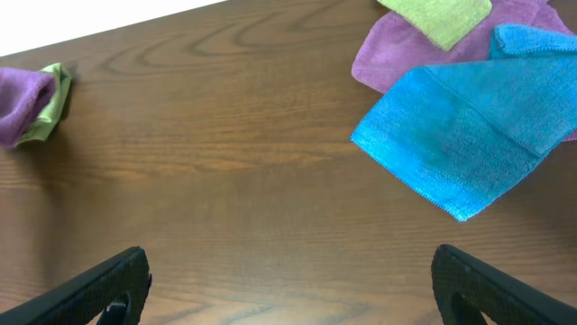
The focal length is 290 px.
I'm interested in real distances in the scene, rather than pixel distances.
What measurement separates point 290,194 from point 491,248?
23.4cm

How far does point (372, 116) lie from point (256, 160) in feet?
0.56

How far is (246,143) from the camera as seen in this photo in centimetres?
43.6

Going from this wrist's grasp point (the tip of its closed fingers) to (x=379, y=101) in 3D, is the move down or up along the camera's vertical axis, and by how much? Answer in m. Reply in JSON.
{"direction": "up", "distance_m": 0.114}

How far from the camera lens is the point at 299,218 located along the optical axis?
0.38 m

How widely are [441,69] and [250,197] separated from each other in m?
0.29

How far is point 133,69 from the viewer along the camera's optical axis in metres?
0.56

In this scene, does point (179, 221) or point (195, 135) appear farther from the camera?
point (195, 135)

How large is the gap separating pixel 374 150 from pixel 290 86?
0.17 meters

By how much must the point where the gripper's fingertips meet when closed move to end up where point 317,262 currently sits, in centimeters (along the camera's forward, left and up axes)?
(25.7, -3.9, -8.7)

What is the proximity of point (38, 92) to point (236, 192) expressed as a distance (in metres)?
0.42

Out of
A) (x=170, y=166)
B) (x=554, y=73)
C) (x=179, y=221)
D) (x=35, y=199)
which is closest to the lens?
(x=554, y=73)

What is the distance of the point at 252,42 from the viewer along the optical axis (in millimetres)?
503

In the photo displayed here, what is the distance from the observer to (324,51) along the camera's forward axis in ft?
1.50

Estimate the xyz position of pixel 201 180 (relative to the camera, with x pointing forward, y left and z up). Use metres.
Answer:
(0.433, 0.124, -0.028)

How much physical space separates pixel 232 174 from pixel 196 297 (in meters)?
0.17

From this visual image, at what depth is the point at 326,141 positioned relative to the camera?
1.323 feet

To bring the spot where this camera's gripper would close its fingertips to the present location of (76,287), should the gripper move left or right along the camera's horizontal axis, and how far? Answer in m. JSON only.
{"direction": "left", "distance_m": 0.048}

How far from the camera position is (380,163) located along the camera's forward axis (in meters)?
0.37

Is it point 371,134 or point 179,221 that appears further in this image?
point 179,221

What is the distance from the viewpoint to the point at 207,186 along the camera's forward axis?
1.398ft

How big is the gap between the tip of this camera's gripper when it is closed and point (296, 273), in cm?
27.9

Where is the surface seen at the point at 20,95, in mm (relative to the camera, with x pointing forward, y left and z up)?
(516, 473, 117)

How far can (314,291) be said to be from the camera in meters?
0.34

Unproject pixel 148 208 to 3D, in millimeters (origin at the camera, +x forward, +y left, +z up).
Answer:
(439, 207, -72)

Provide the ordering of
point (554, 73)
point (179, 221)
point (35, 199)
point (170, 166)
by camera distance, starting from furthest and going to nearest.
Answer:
point (35, 199) → point (170, 166) → point (179, 221) → point (554, 73)

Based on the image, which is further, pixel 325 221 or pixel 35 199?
pixel 35 199
